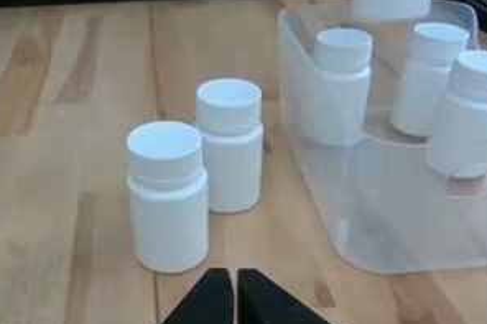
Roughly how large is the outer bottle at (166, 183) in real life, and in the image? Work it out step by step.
Real span ≈ 7.7 cm
Endpoints: (164, 122), (170, 271)
Span in pixels = √((170 − 164)² + (271 − 122)²) = 149 px
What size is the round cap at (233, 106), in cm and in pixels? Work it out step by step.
Real span ≈ 3.3 cm
Endpoints: (196, 106), (259, 106)
Span in pixels = 259 − 196 = 63 px
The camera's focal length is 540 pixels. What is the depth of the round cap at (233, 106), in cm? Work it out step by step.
Depth = focal length × real span / span in pixels = 540 × 3.3 / 63 = 28.3 cm
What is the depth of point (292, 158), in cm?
37.3
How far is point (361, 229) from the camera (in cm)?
26.4
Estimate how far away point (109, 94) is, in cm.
46.0
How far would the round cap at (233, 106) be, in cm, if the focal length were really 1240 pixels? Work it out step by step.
Depth = focal length × real span / span in pixels = 1240 × 3.3 / 63 = 65.0 cm
